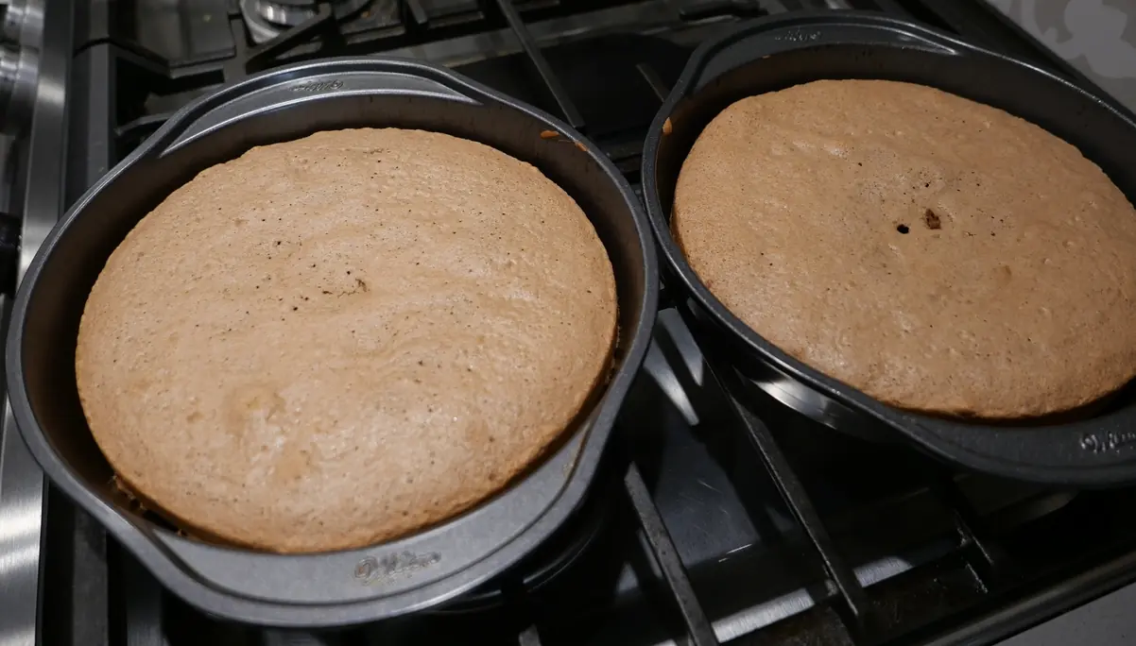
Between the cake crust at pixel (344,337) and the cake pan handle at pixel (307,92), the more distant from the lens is the cake pan handle.
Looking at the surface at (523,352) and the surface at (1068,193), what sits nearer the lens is the surface at (523,352).
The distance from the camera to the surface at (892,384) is 13.8 inches.
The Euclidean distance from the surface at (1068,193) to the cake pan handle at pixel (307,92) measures 13.3 inches.
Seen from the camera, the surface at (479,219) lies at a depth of 15.5 inches.
